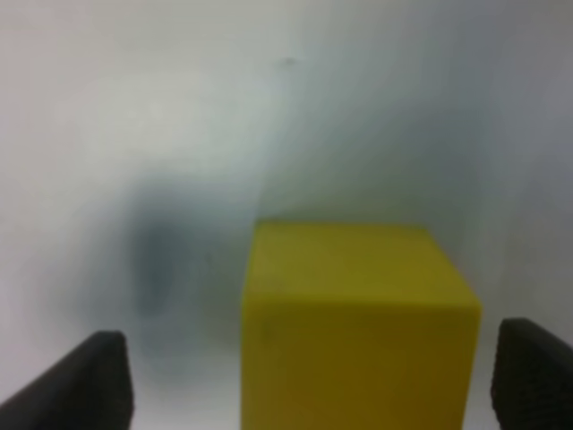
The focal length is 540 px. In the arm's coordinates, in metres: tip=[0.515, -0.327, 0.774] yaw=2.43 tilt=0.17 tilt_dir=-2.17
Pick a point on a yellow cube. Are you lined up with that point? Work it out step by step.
Yellow cube: at (354, 323)
Going straight down, the gripper lands at: (299, 351)
Offset right in the image ≈ 0.008 m
Offset up in the image ≈ 0.017 m
Image right, in the arm's axes = (cos(yaw), sin(yaw)) = (cos(2.43), sin(2.43)) = (-0.757, 0.653)
Image up, in the arm's axes = (-sin(yaw), cos(yaw)) = (-0.653, -0.757)
Move = offset right · image right + offset up · image up = 0.008 · (-0.757, 0.653) + 0.017 · (-0.653, -0.757) = (-0.017, -0.008) m
New position = tip + move = (0.515, -0.327) + (-0.017, -0.008) = (0.498, -0.335) m
Length of the move = √((-0.017)² + (-0.008)²) = 0.019 m
Lined up (within 0.02 m)? 0.019 < 0.02, so yes
